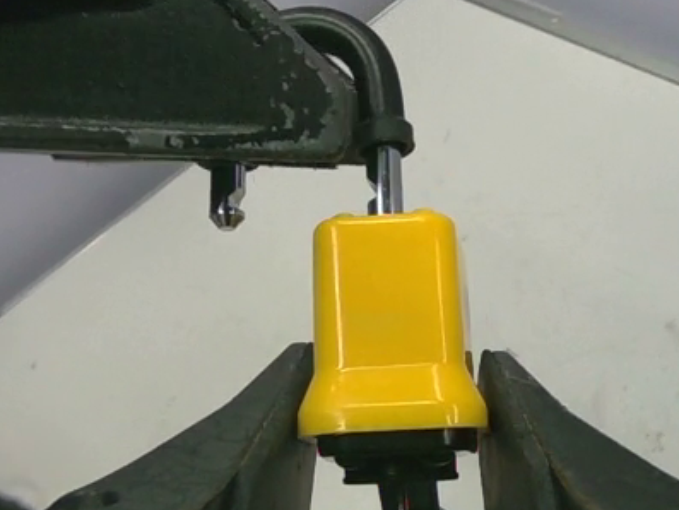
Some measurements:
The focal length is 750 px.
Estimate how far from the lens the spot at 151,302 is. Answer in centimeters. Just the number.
68.2

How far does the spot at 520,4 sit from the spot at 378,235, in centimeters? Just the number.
81.8

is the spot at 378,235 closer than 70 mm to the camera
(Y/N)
N

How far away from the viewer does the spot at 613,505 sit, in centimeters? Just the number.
6.8

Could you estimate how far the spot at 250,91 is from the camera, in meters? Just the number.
0.119

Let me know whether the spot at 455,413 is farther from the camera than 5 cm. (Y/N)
Y

